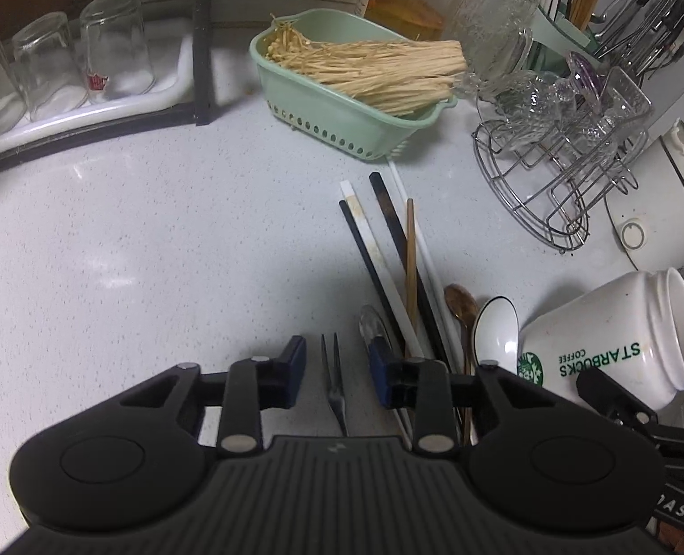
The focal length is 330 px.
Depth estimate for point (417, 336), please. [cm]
19.9

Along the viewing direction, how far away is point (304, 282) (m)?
0.192

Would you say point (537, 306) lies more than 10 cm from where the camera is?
Yes.

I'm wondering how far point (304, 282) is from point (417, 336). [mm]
75

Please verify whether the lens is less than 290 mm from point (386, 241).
Yes.

